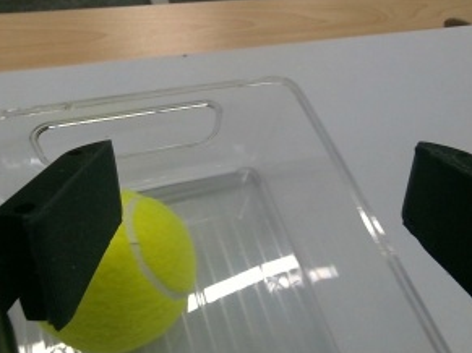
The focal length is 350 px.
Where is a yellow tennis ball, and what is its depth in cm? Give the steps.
Pixel: (132, 308)
Edges: (91, 352), (174, 216)
Apparent size = sqrt((174 - 91)^2 + (352 - 216)^2) = 159 px
True size: about 6.3 cm
Distance from the camera = focal length * true size / apparent size = 350 * 6.3 / 159 = 13.9 cm
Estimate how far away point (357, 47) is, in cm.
32.8
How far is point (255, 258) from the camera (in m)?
0.199
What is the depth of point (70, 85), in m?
0.248
